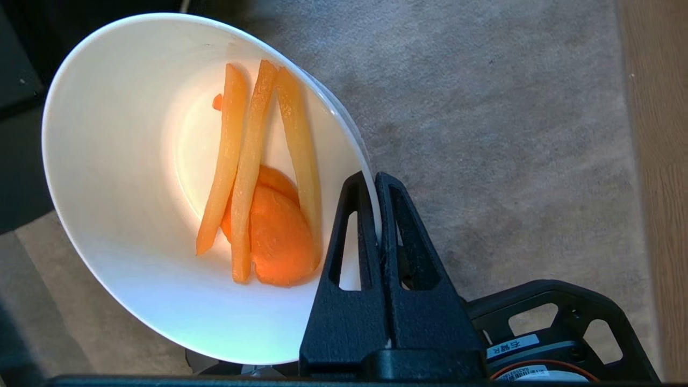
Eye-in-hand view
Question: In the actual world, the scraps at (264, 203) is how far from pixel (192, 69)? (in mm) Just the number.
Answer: 61

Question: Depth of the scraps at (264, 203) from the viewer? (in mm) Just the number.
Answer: 143

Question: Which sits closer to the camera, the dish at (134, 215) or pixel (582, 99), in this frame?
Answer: dish at (134, 215)

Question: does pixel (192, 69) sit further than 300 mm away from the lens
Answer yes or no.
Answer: No.

